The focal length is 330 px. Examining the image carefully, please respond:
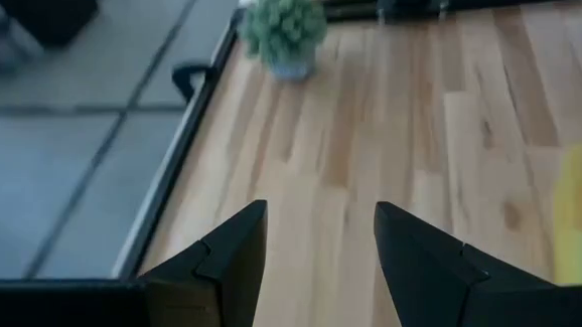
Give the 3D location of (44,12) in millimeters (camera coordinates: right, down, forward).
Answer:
(-1852, -1137, 2456)

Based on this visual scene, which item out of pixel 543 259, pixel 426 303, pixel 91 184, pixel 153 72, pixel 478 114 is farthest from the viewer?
pixel 153 72

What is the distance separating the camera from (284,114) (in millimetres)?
540

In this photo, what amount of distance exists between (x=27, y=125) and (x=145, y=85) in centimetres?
89.6

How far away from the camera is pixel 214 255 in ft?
0.221

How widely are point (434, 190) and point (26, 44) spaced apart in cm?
354.9

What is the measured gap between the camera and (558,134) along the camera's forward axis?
40.4 centimetres

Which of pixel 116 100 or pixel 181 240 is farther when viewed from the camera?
pixel 116 100

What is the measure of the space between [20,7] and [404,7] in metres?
2.906

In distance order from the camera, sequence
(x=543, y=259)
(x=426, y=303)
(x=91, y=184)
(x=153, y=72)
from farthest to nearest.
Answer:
(x=153, y=72)
(x=91, y=184)
(x=543, y=259)
(x=426, y=303)

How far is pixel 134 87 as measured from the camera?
225.2 cm

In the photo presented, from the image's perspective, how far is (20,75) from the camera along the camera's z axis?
2685mm

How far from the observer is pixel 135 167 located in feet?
6.050

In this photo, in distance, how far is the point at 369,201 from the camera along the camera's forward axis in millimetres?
421

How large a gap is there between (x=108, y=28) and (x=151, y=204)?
2928mm

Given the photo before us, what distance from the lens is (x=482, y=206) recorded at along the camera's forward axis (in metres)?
0.381

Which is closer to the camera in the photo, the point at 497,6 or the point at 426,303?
the point at 426,303

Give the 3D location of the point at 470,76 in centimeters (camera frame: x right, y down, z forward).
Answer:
(27.4, -13.2, 48.6)

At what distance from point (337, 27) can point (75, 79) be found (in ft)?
8.380

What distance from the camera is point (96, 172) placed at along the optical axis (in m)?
1.896

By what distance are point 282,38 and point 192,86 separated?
0.698 ft

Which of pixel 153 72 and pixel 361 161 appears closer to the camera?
pixel 361 161

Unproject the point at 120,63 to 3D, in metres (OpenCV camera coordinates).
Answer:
(-1.279, -0.748, 2.448)
